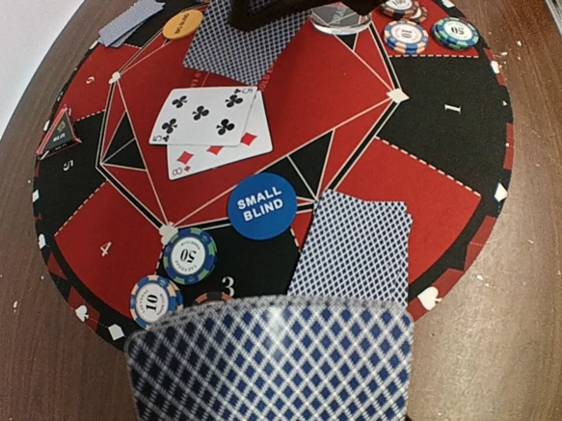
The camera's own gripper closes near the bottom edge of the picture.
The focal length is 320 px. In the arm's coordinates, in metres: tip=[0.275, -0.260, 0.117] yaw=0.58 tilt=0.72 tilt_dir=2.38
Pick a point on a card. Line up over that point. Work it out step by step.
Card: at (207, 116)
Going straight down, the gripper lands at: (286, 409)
Gap right in the picture: about -0.085 m
Gap up in the picture: about 0.191 m
Picture right, in the arm's axes = (cos(yaw), sin(yaw)) = (cos(0.58), sin(0.58)) = (0.836, 0.548)
Picture up, in the arm's axes = (-sin(yaw), cos(yaw)) = (-0.548, 0.836)
Move = gap right * picture right + gap up * picture up = -0.085 * (0.836, 0.548) + 0.191 * (-0.548, 0.836) = (-0.176, 0.113) m
New position = tip + move = (0.275, -0.260) + (-0.176, 0.113) = (0.099, -0.147) m
Distance to move = sqrt((-0.176)^2 + 0.113^2) = 0.209 m
Already lined up (within 0.02 m)? 0.209 >= 0.02, so no
